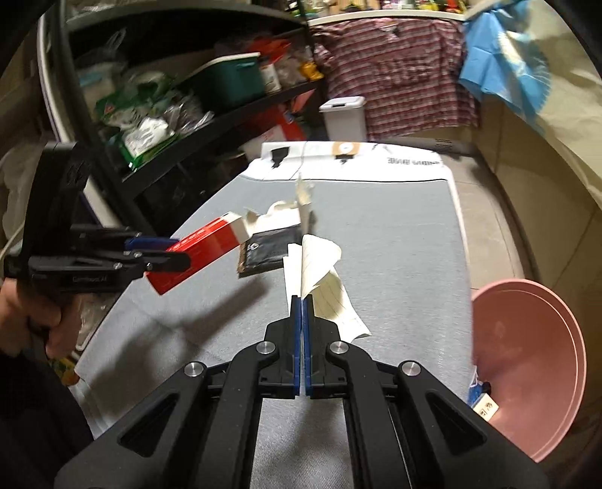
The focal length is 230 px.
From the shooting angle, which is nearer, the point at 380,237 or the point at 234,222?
the point at 234,222

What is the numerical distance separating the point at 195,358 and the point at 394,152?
483 millimetres

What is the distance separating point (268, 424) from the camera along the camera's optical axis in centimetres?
15.0

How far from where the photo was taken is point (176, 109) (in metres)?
0.410

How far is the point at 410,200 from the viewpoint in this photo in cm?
31.2

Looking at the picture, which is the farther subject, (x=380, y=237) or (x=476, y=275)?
(x=476, y=275)

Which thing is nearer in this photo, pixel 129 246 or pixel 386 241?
pixel 129 246

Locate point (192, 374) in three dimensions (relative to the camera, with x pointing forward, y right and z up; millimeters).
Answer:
(61, -35, -42)

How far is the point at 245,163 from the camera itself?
0.688 meters

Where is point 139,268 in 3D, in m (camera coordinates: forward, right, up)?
(0.142, -0.121, -0.016)

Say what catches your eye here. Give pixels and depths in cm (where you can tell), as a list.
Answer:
- small white bin (344, 117): 92.3 cm
- folded white paper (312, 271): 13.2 cm
- pink bin (527, 361)

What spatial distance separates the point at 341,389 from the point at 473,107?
49.93 inches

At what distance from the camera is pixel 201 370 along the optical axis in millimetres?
63

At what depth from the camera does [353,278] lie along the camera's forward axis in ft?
0.801

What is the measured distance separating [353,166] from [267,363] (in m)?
0.426

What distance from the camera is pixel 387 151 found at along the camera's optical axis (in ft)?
1.383

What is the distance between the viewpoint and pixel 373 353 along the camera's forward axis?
0.177 meters

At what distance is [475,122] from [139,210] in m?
1.337
